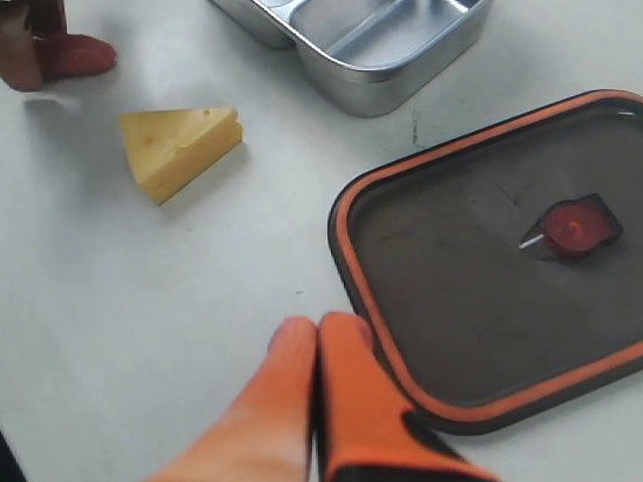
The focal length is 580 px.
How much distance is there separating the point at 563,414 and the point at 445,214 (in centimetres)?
12.0

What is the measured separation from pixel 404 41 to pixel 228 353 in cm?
23.6

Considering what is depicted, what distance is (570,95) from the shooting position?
0.368 metres

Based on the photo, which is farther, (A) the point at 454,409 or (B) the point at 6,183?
(B) the point at 6,183

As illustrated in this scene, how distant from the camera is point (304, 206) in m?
0.349

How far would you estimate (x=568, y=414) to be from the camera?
0.955 ft

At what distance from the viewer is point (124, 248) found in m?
0.348

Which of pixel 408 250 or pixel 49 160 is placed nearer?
pixel 408 250

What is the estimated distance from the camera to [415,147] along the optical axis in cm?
36.1

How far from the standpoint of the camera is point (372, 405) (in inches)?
3.30

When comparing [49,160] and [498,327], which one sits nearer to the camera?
[498,327]

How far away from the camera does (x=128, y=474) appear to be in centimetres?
29.7

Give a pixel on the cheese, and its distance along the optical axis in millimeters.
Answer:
[178,144], 330 millimeters

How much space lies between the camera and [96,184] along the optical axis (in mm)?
368

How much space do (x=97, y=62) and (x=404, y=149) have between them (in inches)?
8.53

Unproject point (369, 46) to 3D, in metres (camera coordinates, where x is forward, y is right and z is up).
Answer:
(0.389, 0.033, 0.133)

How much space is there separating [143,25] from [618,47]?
0.333 meters

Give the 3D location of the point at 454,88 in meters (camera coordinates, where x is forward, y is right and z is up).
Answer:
(0.377, 0.088, 0.101)
